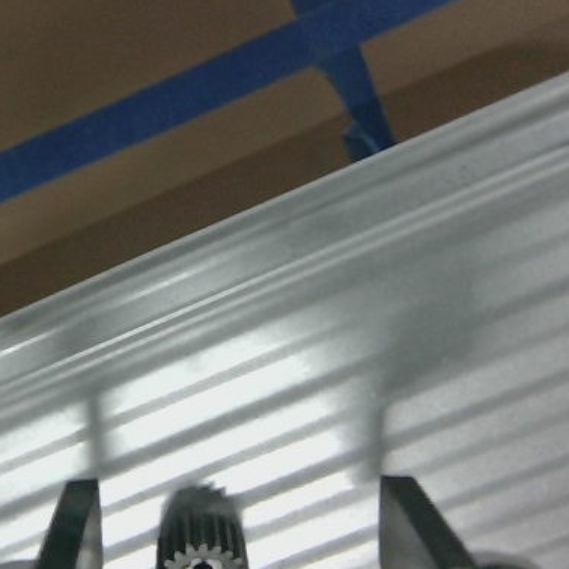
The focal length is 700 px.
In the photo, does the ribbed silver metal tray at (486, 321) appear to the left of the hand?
no
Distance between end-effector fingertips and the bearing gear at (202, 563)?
About 0.6 inches straight-line.
